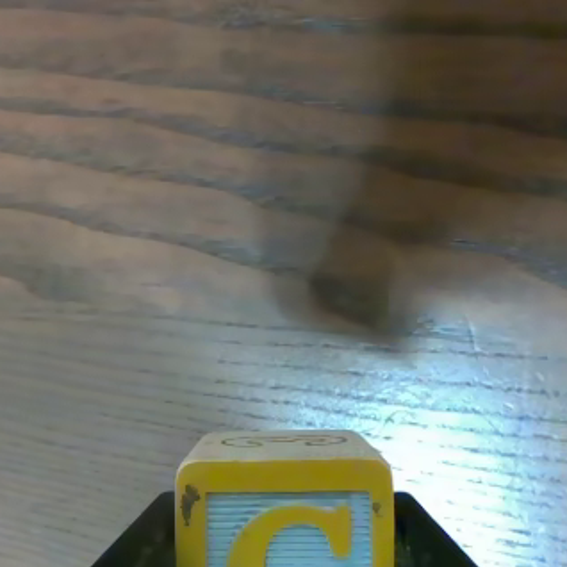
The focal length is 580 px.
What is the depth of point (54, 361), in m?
0.162
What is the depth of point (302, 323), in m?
0.136
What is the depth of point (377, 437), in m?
0.142
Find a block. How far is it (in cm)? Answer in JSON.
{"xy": [282, 510], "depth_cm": 7.6}
